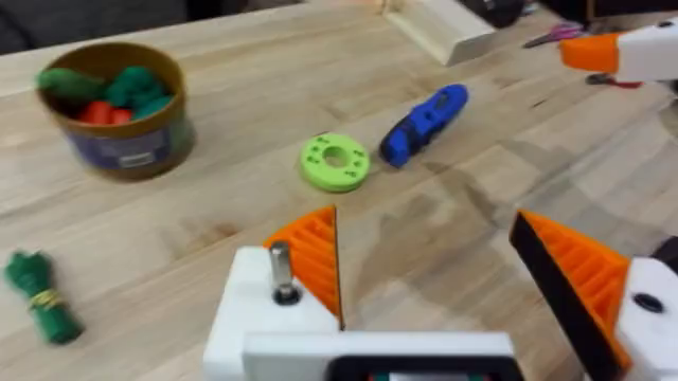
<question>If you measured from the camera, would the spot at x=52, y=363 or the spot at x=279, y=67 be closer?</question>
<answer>spot at x=52, y=363</answer>
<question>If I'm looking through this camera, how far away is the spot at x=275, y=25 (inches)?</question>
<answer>27.3</answer>
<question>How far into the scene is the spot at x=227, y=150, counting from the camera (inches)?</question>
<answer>19.7</answer>
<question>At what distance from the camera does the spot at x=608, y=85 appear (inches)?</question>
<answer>29.8</answer>
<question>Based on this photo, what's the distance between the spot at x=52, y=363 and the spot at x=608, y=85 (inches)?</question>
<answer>37.7</answer>
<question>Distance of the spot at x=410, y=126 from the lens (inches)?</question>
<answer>20.9</answer>
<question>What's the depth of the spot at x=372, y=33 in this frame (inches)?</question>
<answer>28.8</answer>
